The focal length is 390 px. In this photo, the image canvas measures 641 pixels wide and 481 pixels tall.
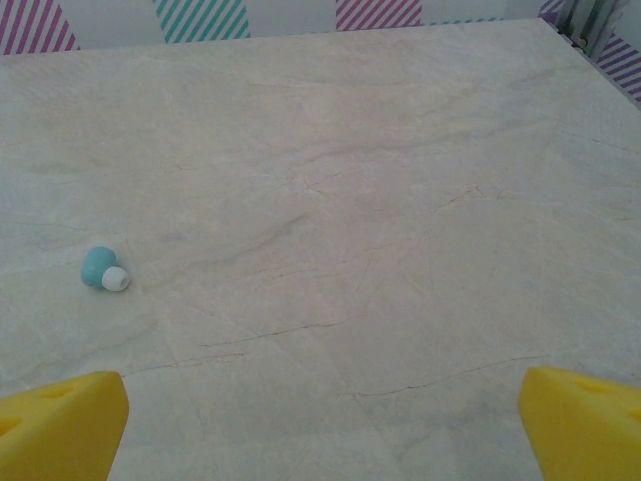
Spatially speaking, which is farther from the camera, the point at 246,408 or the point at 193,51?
the point at 193,51

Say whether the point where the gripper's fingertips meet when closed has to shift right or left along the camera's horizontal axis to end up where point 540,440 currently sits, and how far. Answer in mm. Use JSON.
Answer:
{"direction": "right", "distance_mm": 48}

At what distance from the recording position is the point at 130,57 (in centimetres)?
36.6

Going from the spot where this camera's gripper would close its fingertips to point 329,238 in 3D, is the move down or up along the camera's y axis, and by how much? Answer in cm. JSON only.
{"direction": "up", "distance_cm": 3.7}

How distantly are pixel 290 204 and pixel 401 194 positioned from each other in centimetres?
6.5

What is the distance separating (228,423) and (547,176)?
0.732 ft

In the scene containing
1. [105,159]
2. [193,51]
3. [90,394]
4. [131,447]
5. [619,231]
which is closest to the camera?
[90,394]

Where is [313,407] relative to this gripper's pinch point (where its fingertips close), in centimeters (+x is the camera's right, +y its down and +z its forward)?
(-0.2, 3.1, 6.4)

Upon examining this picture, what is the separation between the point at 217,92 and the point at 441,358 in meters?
0.263

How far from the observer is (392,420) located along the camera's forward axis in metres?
0.152

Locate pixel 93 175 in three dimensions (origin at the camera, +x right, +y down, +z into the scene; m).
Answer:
(-0.145, -0.043, 0.256)

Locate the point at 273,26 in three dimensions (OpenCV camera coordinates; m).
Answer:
(-0.043, -0.220, 0.399)

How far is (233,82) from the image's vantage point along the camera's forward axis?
0.327 m

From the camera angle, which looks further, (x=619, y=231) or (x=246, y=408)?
(x=619, y=231)

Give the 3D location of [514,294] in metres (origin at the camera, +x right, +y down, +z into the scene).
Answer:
(0.094, 0.025, 0.186)

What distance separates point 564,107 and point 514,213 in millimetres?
125

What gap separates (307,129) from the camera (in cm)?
27.8

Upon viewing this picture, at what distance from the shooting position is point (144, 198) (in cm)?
23.9

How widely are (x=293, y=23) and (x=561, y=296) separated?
356 millimetres

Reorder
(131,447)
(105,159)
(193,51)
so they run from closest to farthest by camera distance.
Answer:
(131,447) → (105,159) → (193,51)

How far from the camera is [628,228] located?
208 mm

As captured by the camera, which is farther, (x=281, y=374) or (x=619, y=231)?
(x=619, y=231)

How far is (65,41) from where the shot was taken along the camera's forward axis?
0.394 m

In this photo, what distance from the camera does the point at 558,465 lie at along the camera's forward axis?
0.080 metres

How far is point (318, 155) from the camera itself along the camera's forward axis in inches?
10.19

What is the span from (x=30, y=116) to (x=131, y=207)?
155 millimetres

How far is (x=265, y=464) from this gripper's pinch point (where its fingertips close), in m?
0.072
